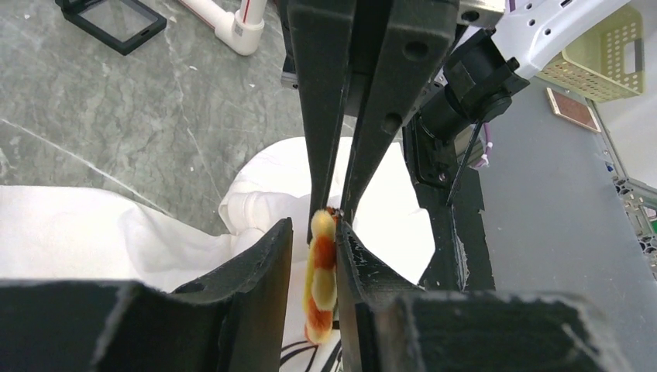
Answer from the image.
Query: How far from the camera would you say the spot at <471, 324> is?
Result: 1.2 in.
Query: At what distance from the camera does the spot at <593, 271> appear?
Result: 20.0 in.
Query: So how far away from us is the spot at <23, 194> in this picture?
Result: 10.1 in.
Query: Compute the depth of the spot at <407, 62> in camera coordinates.
Result: 4.5 in.
